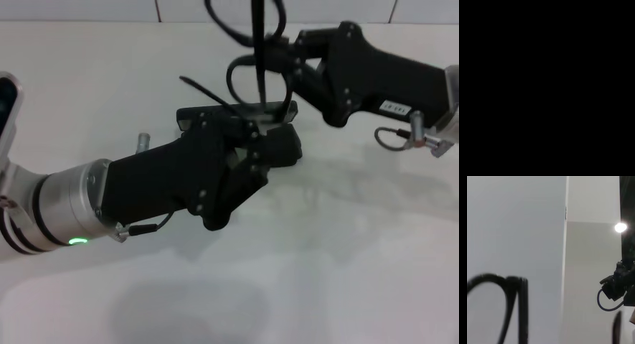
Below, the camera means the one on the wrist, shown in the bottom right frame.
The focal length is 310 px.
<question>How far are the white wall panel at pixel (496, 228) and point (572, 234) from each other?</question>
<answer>1.281 m.</answer>
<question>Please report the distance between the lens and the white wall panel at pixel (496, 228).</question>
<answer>0.875 m.</answer>
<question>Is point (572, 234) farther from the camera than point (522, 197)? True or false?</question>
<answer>True.</answer>
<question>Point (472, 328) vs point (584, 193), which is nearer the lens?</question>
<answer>Point (472, 328).</answer>
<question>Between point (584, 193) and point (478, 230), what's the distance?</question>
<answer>1.497 m.</answer>
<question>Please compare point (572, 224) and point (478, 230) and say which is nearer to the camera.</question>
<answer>Point (478, 230).</answer>
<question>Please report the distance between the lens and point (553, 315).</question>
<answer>0.769 m.</answer>
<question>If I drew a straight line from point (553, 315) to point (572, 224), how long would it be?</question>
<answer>1.438 m.</answer>
